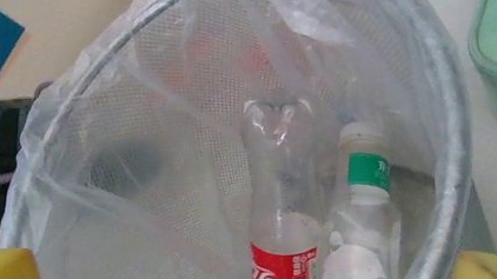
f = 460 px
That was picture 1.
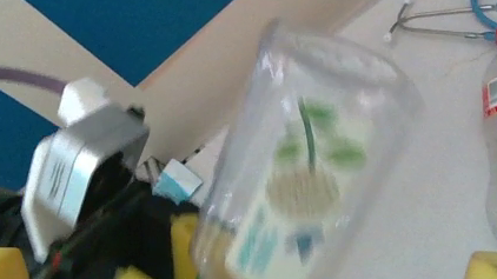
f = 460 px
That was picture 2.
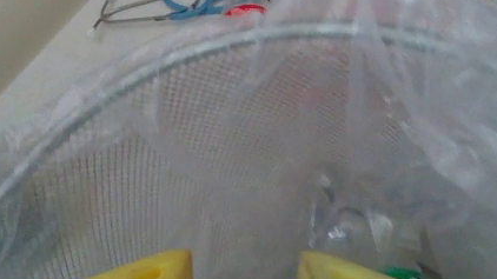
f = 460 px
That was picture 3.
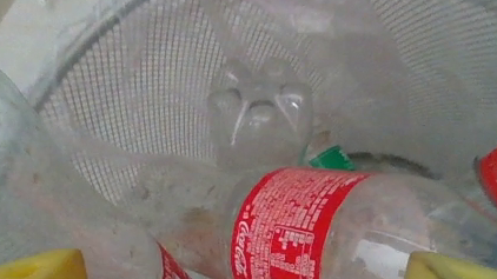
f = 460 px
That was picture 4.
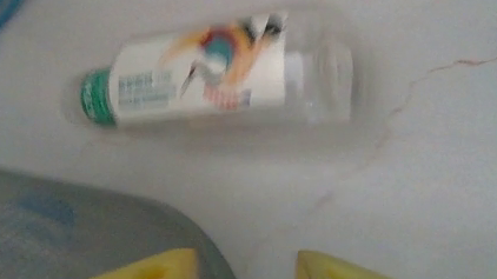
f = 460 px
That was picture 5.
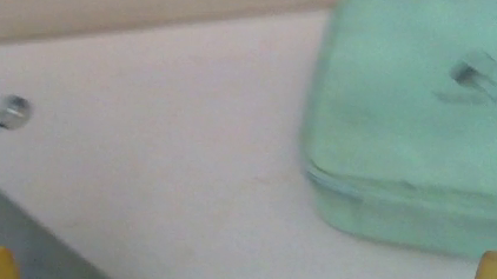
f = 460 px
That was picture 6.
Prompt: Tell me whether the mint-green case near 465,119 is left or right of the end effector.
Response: Right.

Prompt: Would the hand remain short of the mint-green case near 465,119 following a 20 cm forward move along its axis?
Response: Yes.

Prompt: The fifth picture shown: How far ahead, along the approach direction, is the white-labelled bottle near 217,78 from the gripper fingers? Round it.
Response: About 14 cm.

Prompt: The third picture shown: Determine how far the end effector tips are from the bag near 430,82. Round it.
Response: About 10 cm.

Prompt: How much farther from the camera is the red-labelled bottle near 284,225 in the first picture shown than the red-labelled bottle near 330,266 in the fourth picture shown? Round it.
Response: 22 cm.

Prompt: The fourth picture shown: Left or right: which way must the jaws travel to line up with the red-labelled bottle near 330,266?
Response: Right.

